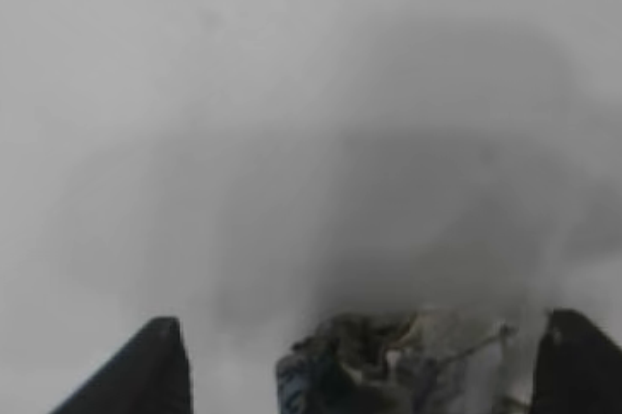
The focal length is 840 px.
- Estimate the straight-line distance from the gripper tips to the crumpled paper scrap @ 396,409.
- 1.2 cm
